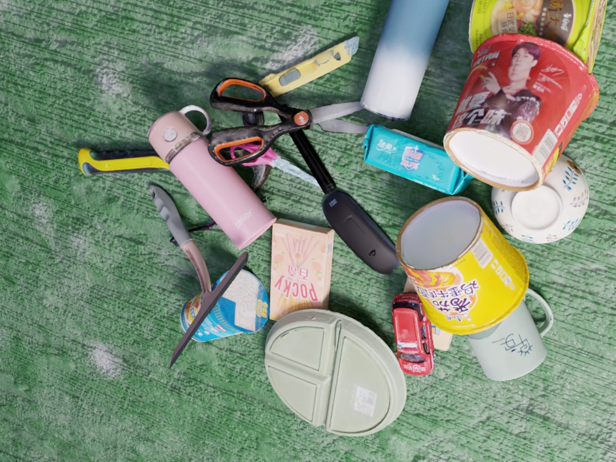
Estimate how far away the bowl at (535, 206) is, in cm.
68.8
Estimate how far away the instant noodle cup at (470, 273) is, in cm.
68.7
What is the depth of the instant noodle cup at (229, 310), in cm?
88.3
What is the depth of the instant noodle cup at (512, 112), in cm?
60.1
